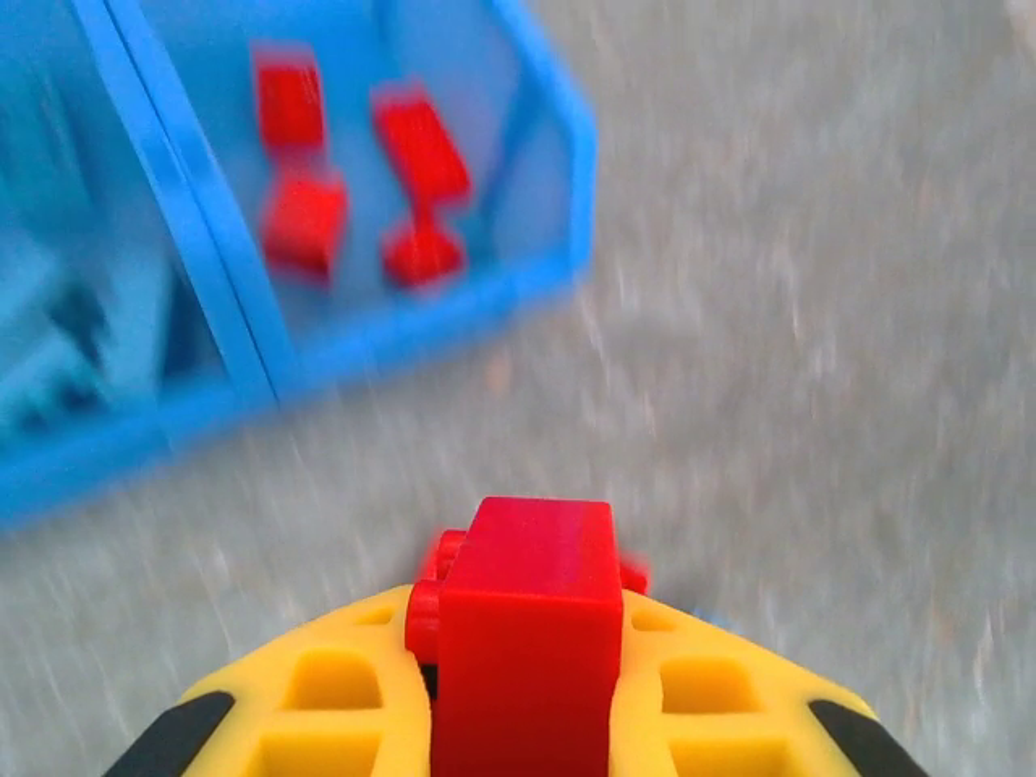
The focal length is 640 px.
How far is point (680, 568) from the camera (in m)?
0.324
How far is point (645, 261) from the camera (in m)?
0.380
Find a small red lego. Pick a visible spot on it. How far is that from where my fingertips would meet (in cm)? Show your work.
Where the fingertips would meet: at (518, 625), depth ≈ 9.4 cm
Small red lego: at (308, 211), depth ≈ 29.9 cm
Forward = object depth - fingertip depth = 29.9 - 9.4 = 20.5 cm
Right of the fingertips ≈ -9.6 cm
Down from the fingertips ≈ -11.9 cm
Total distance = √(forward² + right² + down²) = √(20.5² + (-9.6)² + (-11.9)²) = 25.6 cm
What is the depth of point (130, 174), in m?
0.312
